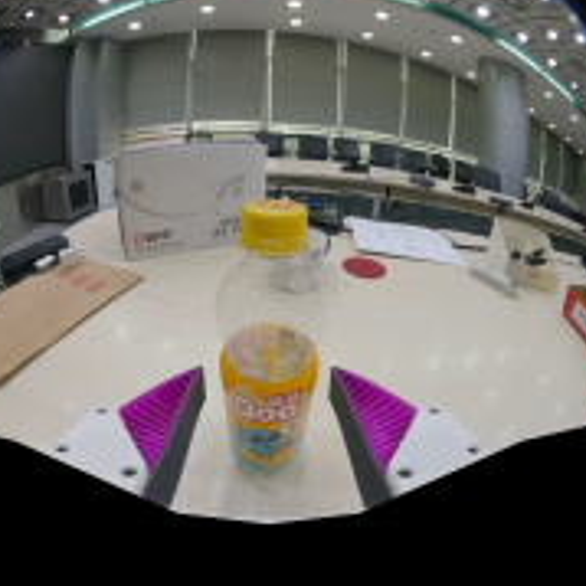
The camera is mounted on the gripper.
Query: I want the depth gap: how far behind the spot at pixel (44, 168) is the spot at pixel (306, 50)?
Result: 1.28 m
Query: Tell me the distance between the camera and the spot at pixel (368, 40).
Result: 3.49 m
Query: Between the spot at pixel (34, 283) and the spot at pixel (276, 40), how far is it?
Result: 5.44 m
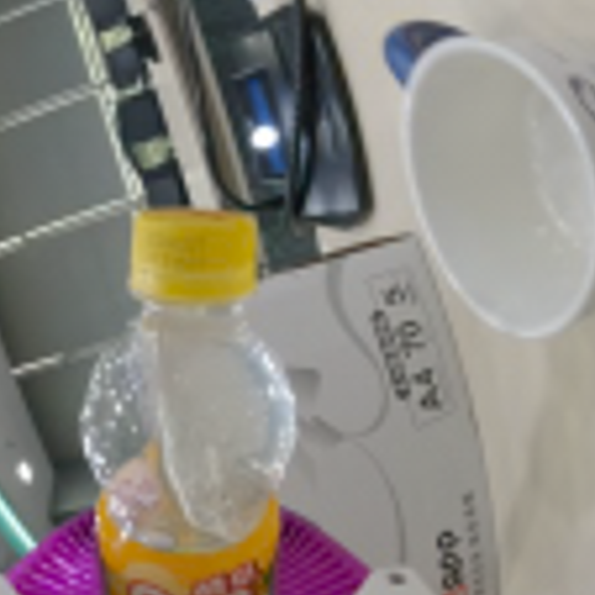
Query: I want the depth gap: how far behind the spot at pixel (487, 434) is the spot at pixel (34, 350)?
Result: 4.20 m
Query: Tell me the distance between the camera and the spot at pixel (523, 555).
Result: 0.26 m
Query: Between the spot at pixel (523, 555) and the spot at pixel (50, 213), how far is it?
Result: 5.06 m
